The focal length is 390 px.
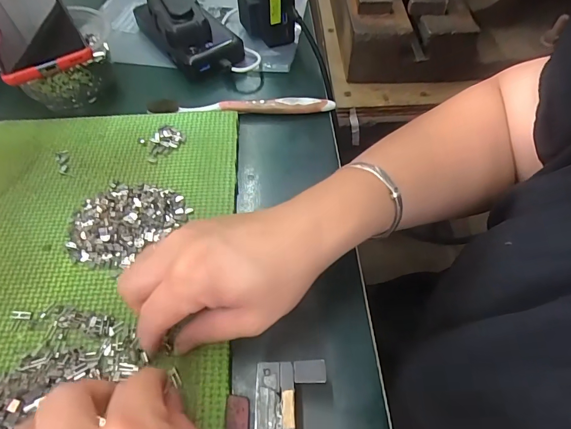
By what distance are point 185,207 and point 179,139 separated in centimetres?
7.9

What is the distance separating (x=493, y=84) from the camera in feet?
0.97

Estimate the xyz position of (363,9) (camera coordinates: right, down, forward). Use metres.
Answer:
(0.080, -0.210, 0.400)

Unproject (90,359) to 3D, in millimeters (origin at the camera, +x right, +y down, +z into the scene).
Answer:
(-121, 90, 240)

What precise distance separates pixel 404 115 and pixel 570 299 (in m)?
0.30

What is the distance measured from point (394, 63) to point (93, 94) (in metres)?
0.32

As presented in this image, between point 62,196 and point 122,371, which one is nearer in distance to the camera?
point 122,371

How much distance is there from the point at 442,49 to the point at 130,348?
393 millimetres

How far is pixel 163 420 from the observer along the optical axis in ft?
0.48

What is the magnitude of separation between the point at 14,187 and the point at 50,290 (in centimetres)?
11.5

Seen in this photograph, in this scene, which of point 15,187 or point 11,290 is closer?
point 11,290

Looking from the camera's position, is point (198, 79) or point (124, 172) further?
point (198, 79)

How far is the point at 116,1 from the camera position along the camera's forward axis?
54.9 centimetres

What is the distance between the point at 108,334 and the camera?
9.83 inches

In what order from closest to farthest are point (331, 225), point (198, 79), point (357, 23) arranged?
point (331, 225), point (357, 23), point (198, 79)

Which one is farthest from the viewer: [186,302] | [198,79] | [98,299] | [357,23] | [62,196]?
[198,79]

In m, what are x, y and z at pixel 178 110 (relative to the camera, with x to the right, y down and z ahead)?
(-0.107, -0.104, 0.391)

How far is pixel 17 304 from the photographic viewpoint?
0.880 feet

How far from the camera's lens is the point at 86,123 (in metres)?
0.38

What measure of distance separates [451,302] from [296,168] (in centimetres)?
19.3

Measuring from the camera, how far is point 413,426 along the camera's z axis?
0.16 metres

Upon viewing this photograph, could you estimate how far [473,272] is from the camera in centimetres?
19.6

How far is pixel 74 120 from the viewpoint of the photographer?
380mm
